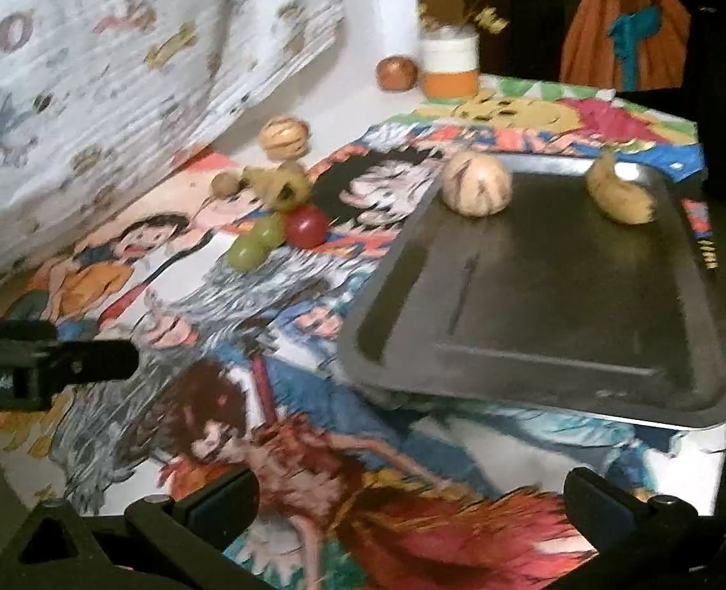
**Find the distance between pixel <29, 448> and the camera. Report lengths in inches.**
around 8.3 in

**how much farther is pixel <253, 350> compared to pixel <654, 466>
Report lengths in inches.**
around 3.6 in

**Straight-line distance, pixel <284, 55> to pixel <29, 448> in inches?**
around 20.2 in

**How far does the camera sit from pixel <478, 264> in inches?**
around 12.0 in

**how far is pixel <446, 52> from pixel <253, 350> in real life
Report lengths in inches.**
around 20.9 in

**distance from camera to pixel <403, 144> in inches?**
around 20.1 in

**Quick one: depth of pixel <284, 55> in inches?**
around 21.3 in

**i need the depth for pixel <446, 52>
Report lengths in inches.**
around 23.4 in

